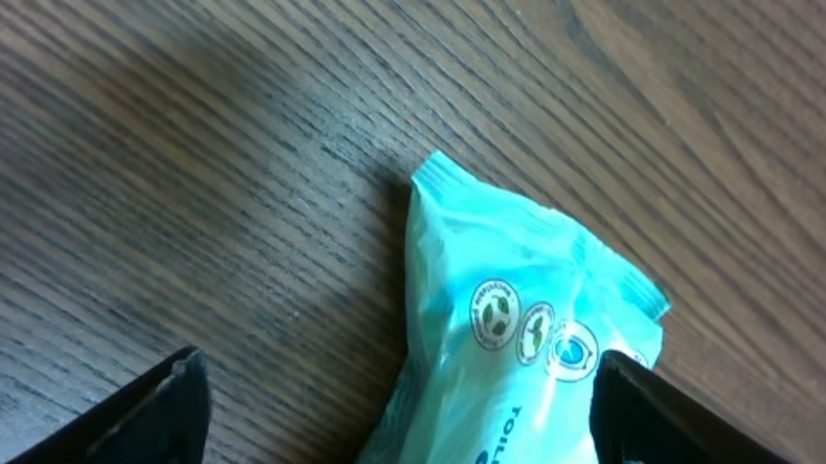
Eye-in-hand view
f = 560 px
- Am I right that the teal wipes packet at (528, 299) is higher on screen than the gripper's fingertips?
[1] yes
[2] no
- [1]
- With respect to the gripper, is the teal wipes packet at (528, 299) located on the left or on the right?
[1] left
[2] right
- [2]
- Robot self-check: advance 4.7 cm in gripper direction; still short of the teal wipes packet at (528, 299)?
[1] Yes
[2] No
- [2]
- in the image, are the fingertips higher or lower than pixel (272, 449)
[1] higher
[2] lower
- [1]
